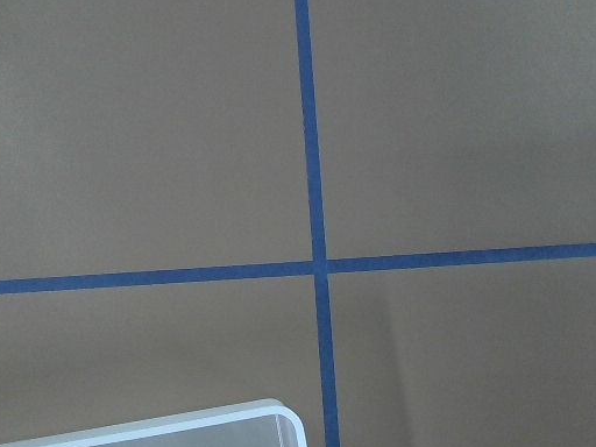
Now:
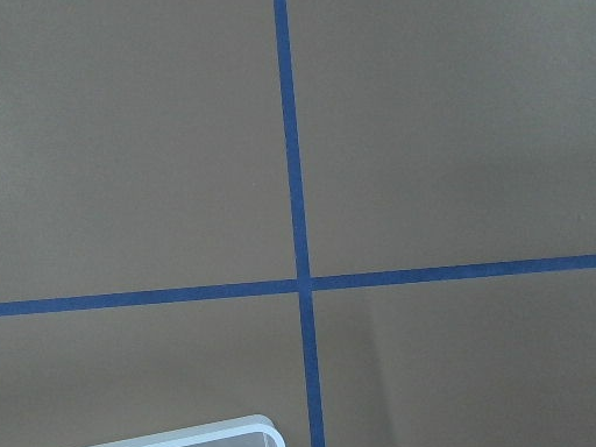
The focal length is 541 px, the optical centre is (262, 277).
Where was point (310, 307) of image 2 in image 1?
[325, 290]
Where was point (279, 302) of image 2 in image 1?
[295, 284]
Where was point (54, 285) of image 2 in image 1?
[63, 263]
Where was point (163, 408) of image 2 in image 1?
[173, 390]
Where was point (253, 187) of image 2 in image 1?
[269, 166]
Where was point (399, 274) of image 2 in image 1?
[418, 257]
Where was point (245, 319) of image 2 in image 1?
[258, 301]
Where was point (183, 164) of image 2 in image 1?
[197, 141]
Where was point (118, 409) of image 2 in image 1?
[127, 390]
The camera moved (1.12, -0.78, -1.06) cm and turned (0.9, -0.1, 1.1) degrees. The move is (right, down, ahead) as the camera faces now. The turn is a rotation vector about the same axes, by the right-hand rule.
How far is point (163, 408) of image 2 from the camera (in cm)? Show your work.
Match in image 1: (173, 390)
Lens distortion: small
With the camera's turn undone = (173, 390) rotated by (-0.9, 0.1, -1.1) degrees = (176, 401)
Disparity in x = 176 - 163 = 13 px
Pixels from centre = 176 - 262 = -86 px
Depth = (focal length * move right - pixels from centre * move ahead) / disparity = (541 * 1.12 - (-86) * (-1.06)) / 13 = (605.92 - 91.16) / 13 = 514.76 / 13 = 39.6 cm
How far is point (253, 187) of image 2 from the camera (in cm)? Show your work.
Match in image 1: (269, 166)
Lens distortion: small
With the camera's turn undone = (269, 166) rotated by (-0.9, 0.1, -1.1) degrees = (268, 175)
Disparity in x = 268 - 253 = 15 px
Pixels from centre = 268 - 262 = 6 px
Depth = (focal length * move right - pixels from centre * move ahead) / disparity = (541 * 1.12 - 6 * (-1.06)) / 15 = (605.92 - (-6.36)) / 15 = 612.28 / 15 = 40.8 cm
